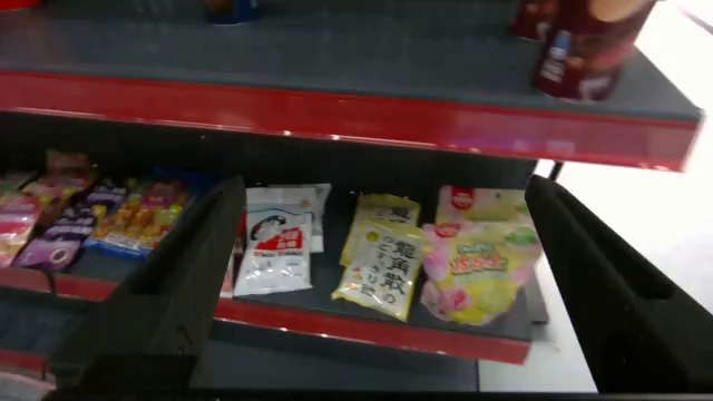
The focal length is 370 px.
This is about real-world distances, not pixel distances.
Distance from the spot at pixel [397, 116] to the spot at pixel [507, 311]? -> about 48.9 centimetres
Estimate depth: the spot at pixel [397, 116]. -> about 30.5 centimetres
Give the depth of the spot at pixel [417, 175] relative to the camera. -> about 77.7 centimetres
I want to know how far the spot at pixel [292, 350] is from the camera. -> about 98.6 centimetres
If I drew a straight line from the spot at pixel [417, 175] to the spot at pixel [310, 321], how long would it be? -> about 36.7 centimetres
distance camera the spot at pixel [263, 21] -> about 44.9 centimetres
